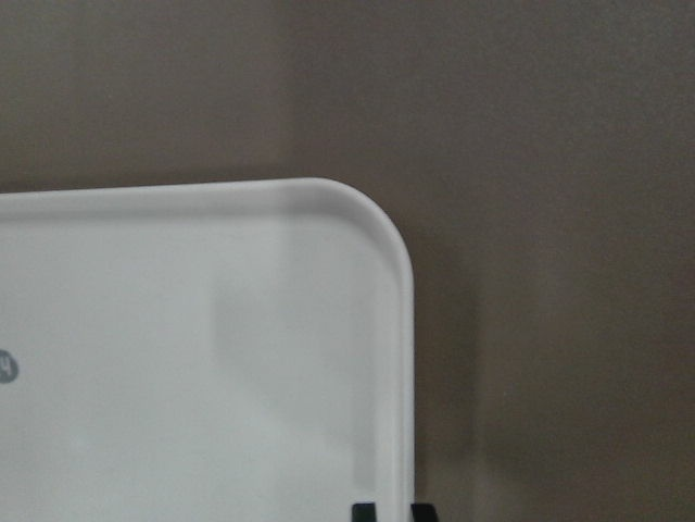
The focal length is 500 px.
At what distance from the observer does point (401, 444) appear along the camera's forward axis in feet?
0.550

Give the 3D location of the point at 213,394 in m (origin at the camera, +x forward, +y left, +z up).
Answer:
(0.190, 0.051, -0.051)

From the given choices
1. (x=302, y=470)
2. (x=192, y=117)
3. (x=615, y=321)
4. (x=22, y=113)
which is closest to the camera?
(x=615, y=321)

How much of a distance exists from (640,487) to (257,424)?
0.413 ft

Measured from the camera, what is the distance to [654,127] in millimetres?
145

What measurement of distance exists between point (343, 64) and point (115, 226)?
0.111 metres

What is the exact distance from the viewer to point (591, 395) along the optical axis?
15.4 cm

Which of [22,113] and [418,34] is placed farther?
[22,113]

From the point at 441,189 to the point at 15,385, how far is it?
0.651ft

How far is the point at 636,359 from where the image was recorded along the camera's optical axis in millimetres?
149

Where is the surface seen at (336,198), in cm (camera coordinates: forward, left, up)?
(16.9, 0.4, 2.0)

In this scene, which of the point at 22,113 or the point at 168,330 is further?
the point at 22,113

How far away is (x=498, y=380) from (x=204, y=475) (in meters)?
0.115

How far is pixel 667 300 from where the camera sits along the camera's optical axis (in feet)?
0.480

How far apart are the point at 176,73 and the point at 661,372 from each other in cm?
20.1

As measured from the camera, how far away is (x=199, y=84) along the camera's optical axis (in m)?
0.197

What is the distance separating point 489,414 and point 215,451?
0.332 ft

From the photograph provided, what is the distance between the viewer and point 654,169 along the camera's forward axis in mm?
146

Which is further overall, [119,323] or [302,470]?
[119,323]

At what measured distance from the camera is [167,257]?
19.6cm

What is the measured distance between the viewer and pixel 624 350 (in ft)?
0.494

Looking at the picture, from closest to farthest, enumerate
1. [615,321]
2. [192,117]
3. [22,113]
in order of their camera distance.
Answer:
1. [615,321]
2. [192,117]
3. [22,113]

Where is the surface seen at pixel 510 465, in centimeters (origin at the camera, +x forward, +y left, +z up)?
(16.3, -5.3, -6.7)
